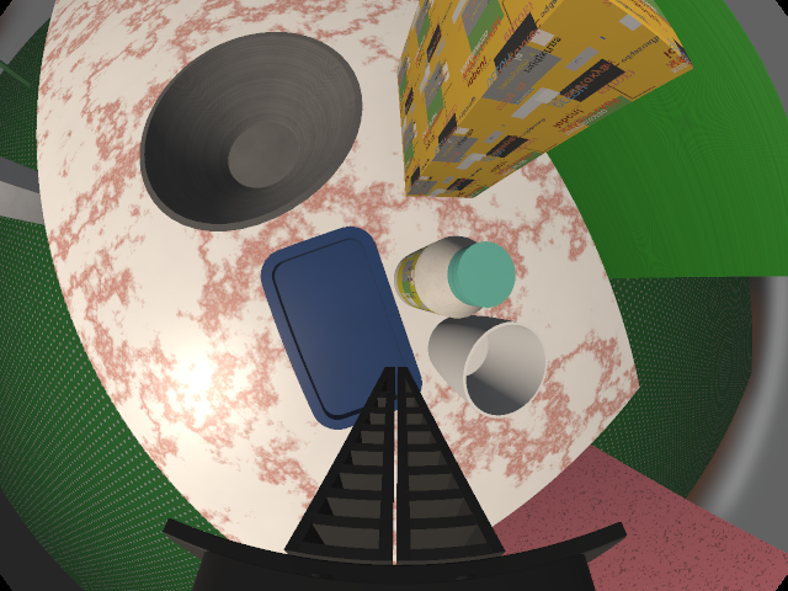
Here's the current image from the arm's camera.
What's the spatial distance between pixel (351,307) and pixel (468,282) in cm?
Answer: 11.8 cm
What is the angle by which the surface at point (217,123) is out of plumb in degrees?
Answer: 36°
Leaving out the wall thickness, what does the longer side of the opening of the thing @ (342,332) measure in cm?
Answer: 12.8 cm
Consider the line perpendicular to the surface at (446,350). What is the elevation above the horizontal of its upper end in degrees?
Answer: 2°
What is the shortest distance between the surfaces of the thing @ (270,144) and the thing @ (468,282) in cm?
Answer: 6.9 cm
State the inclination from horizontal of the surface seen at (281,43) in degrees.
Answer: 63°
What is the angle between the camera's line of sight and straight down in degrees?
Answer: 10°
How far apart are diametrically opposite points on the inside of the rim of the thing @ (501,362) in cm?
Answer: 5.7 cm
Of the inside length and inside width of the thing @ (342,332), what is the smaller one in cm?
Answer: 7.2 cm
